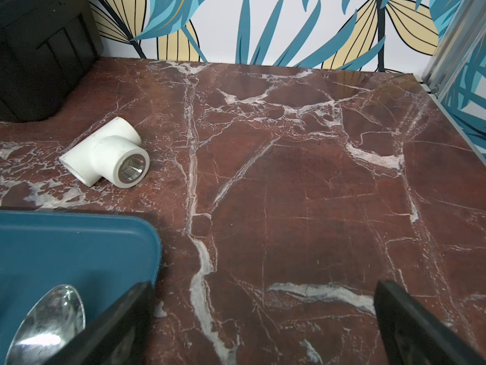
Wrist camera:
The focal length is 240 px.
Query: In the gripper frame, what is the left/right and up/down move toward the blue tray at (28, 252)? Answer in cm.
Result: 17.8 to the left, 5.1 down
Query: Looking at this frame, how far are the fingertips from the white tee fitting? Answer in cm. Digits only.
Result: 18.0
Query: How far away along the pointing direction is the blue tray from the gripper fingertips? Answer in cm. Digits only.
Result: 6.6
